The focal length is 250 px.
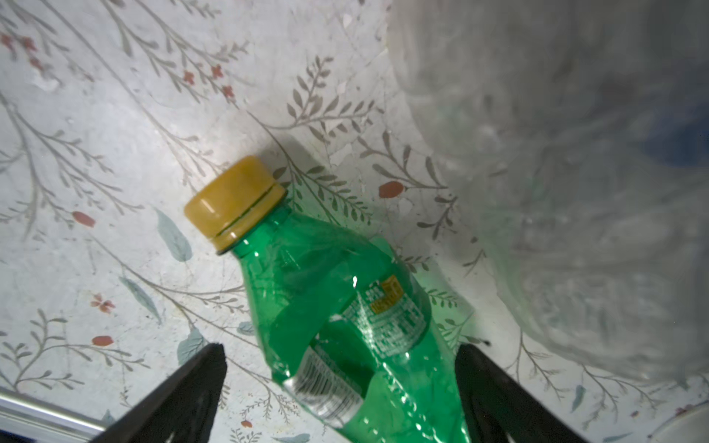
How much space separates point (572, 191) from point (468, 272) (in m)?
0.06

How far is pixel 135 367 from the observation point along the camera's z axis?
14.3cm

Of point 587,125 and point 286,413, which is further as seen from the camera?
point 286,413

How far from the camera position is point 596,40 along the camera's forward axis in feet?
0.29

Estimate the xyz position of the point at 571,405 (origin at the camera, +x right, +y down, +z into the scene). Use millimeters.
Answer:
(173, 134, 187)

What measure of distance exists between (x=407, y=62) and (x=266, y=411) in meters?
0.20

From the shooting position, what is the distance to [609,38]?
3.49 inches

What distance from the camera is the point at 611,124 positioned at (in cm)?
10.1

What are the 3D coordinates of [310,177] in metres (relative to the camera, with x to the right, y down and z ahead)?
(-0.013, -0.015, 0.103)

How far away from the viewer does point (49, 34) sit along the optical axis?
3.10 inches

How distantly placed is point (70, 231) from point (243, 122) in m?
0.09

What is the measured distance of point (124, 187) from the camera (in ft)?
0.33

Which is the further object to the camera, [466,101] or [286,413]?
[286,413]

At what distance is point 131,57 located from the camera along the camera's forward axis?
0.271 feet

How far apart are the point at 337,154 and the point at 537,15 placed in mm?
81

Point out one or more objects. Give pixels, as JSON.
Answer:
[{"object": "green bottle", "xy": [345, 306]}]

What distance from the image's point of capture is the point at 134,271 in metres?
0.12

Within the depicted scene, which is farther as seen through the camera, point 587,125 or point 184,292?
point 184,292
